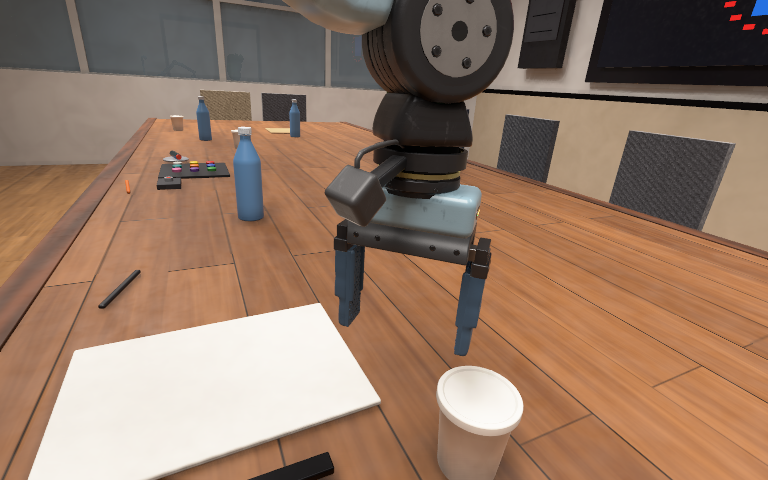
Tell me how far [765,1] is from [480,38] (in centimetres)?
424.2

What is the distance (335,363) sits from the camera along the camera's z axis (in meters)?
0.517

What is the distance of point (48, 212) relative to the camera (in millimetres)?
3150

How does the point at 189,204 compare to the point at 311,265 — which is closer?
the point at 311,265

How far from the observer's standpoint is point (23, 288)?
0.647 meters

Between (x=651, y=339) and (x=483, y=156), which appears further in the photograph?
(x=483, y=156)

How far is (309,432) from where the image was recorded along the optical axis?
42.2 centimetres

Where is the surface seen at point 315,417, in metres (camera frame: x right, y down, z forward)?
(-0.077, 0.200, 0.432)

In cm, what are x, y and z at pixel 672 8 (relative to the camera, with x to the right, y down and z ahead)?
(260.3, -208.9, 346.3)

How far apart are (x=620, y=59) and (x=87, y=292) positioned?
479.6 centimetres

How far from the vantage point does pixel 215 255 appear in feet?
2.696

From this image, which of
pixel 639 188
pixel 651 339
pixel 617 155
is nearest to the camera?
pixel 651 339

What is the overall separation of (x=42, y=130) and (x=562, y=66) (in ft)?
20.441

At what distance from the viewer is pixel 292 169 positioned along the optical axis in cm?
165.6

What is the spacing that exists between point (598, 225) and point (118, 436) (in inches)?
48.93

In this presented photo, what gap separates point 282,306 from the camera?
0.653 m

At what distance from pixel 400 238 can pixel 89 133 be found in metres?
5.839

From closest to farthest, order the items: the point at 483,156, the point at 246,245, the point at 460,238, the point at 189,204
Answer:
the point at 460,238
the point at 246,245
the point at 189,204
the point at 483,156

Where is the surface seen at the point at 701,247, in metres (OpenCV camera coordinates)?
(0.869, 0.021, 1.051)

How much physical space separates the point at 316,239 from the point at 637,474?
28.80 inches

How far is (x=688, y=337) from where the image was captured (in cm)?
63.9

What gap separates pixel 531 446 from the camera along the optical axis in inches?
16.63
